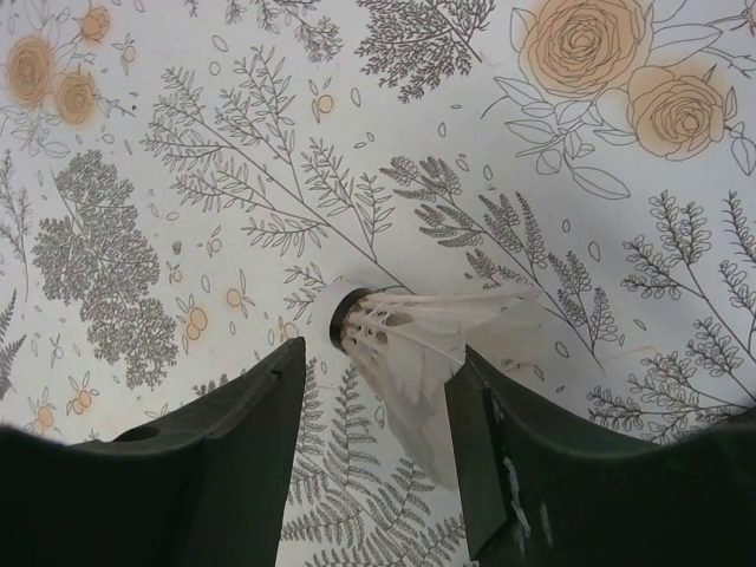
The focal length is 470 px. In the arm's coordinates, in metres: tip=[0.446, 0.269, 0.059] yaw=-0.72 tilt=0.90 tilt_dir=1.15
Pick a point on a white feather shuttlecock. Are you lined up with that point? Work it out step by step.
White feather shuttlecock: pixel (405, 341)
Spot straight below the gripper: (391, 341)
Offset right in the image ≈ 0.005 m
Offset up in the image ≈ 0.000 m
Image right, in the arm's axes = (cos(yaw), sin(yaw)) = (cos(-0.72), sin(-0.72)) = (0.752, -0.659)
Image up, in the arm's axes = (-sin(yaw), cos(yaw)) = (0.659, 0.752)
Move = offset right × image right + offset up × image up = 0.005 × (0.752, -0.659) + 0.000 × (0.659, 0.752) = (0.004, -0.003) m
New position = tip + move = (0.446, 0.269) + (0.004, -0.003) = (0.450, 0.266) m
Length of the move = √(0.004² + (-0.003)²) = 0.005 m
Lined up (within 0.02 m)? 0.005 < 0.02, so yes
